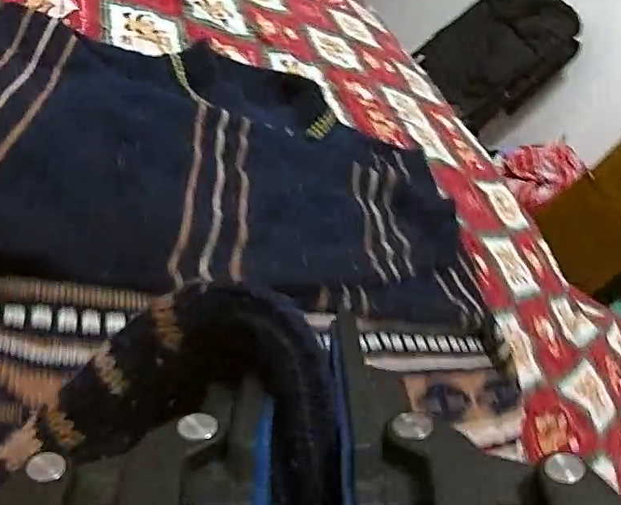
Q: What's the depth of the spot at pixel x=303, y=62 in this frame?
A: It's 54.8 centimetres away.
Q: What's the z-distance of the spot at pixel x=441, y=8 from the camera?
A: About 231.5 centimetres from the camera.
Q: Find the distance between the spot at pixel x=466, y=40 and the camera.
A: Its depth is about 205.2 centimetres.
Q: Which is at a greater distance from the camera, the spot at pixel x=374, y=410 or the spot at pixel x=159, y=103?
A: The spot at pixel x=159, y=103, I'd say.
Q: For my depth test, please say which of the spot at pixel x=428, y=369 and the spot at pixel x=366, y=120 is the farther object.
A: The spot at pixel x=366, y=120 is further.
